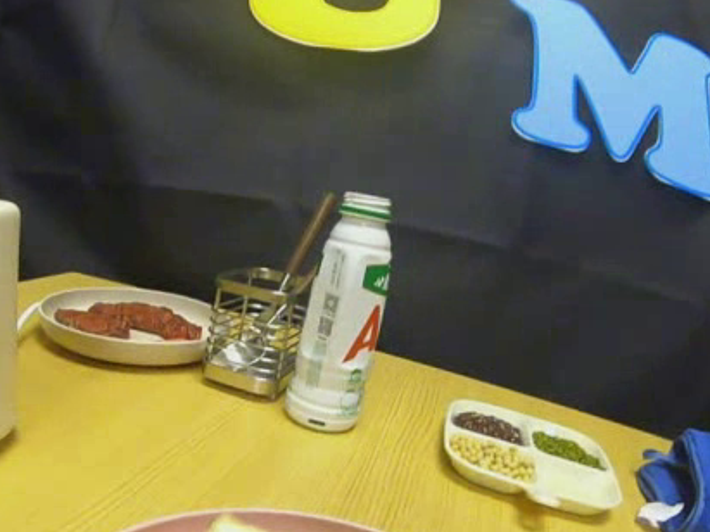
For this image, determine the depth of the spot at pixel 183,405.
(A) 112.7 centimeters (B) 40.9 centimeters (C) 67.9 centimeters
=> B
is the spot at pixel 519,356 further away than 110 centimeters from cam
(A) No (B) Yes
=> A
Is the milk bottle at 341,335 at a shallower depth than the spot at pixel 555,106?
(A) Yes (B) No
=> A
Is the camera closer to the spot at pixel 494,99 than to the spot at pixel 234,463?
(A) Yes (B) No
=> B
